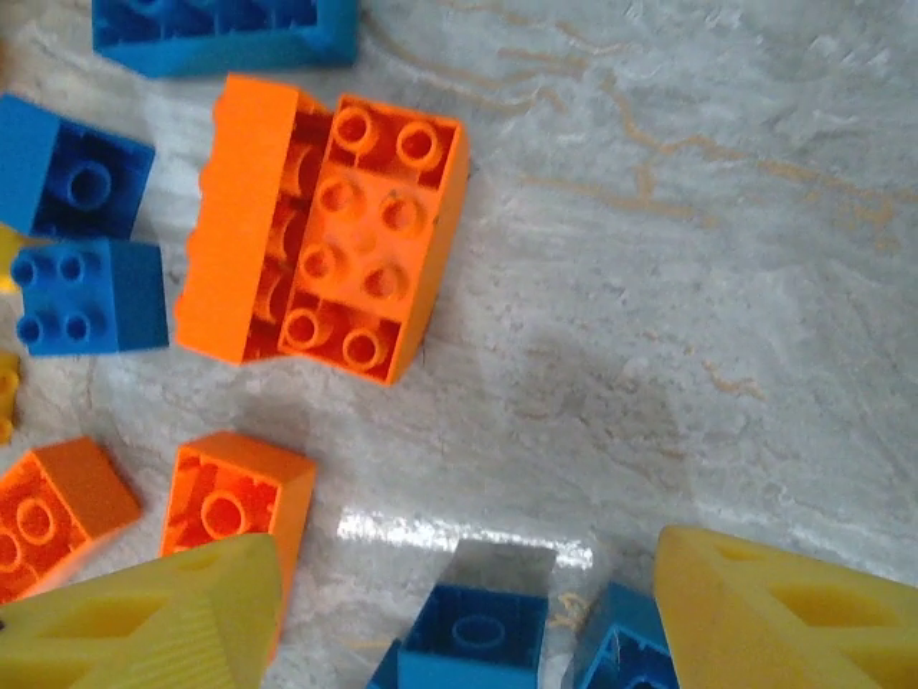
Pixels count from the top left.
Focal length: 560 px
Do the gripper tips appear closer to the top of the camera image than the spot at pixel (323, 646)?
Yes.
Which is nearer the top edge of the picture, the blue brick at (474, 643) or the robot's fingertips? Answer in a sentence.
The robot's fingertips are nearer the top of the picture than the blue brick at (474, 643).
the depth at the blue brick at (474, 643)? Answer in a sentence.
The z-distance from the camera to the blue brick at (474, 643) is 5.2 inches.
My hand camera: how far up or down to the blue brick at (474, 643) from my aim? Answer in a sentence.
On the wrist cam picture, the blue brick at (474, 643) is away from where the fingers aim, vertically, by 1.9 inches down.
